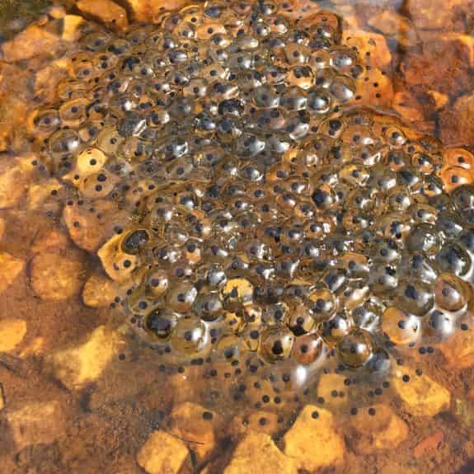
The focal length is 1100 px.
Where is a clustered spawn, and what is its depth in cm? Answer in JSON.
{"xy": [266, 194], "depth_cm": 36.2}
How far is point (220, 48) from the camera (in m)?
0.394
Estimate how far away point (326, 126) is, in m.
0.378
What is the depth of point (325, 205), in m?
0.361
